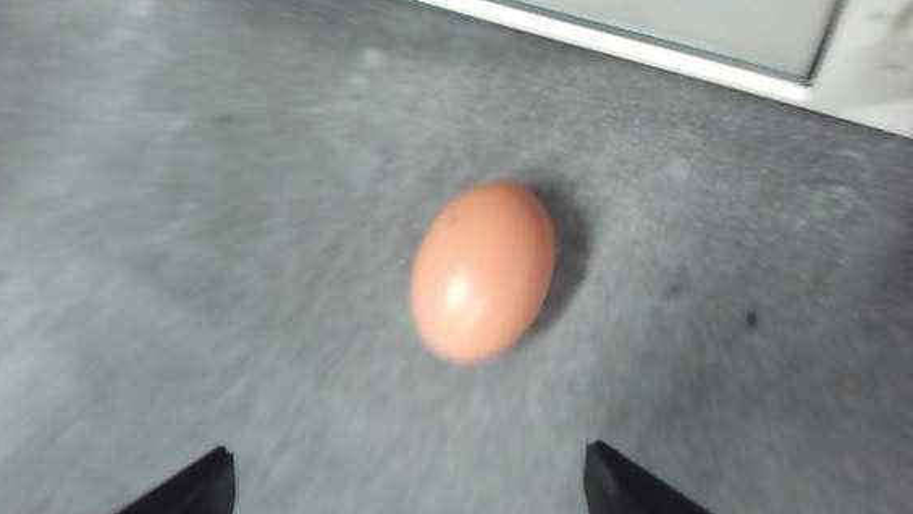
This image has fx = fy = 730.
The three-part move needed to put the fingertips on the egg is 22 millimeters right, 1 millimeter up and 103 millimeters forward.
